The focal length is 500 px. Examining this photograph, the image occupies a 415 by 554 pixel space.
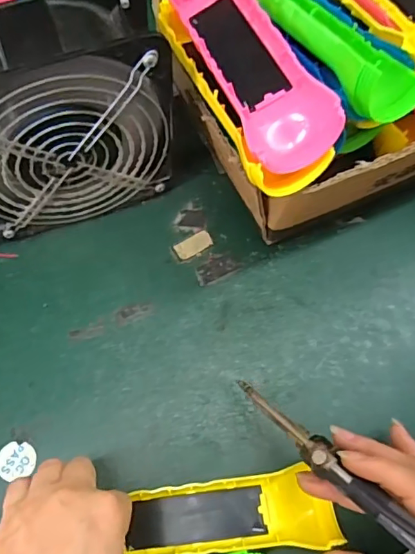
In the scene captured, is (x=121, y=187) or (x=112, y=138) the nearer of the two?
(x=112, y=138)

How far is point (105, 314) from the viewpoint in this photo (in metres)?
0.37

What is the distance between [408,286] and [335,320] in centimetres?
6.6

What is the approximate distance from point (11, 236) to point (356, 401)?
0.938 ft

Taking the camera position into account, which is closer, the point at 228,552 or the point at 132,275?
the point at 228,552

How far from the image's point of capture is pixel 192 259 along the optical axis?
0.39m

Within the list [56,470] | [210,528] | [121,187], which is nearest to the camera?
[56,470]

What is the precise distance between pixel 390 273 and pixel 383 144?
9.6cm

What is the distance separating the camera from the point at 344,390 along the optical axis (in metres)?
0.36

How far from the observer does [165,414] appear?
0.34 metres

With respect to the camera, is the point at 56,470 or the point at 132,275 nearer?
the point at 56,470

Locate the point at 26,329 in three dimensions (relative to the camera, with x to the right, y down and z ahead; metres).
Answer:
(-0.137, 0.039, 0.367)

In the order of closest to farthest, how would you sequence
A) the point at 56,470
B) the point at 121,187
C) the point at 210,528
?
the point at 56,470 < the point at 210,528 < the point at 121,187

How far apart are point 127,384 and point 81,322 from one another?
6.0 centimetres

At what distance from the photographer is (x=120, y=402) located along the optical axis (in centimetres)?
34.8

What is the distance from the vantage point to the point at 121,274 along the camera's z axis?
1.265 feet

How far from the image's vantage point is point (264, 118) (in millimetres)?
306

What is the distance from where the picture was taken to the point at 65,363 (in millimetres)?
358

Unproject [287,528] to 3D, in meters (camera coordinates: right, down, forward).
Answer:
(0.051, 0.159, 0.303)

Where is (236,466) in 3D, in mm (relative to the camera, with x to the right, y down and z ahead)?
(20, 130, 331)

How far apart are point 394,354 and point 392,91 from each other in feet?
0.58

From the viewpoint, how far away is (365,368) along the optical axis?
36.2 cm

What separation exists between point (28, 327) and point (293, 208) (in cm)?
21.0
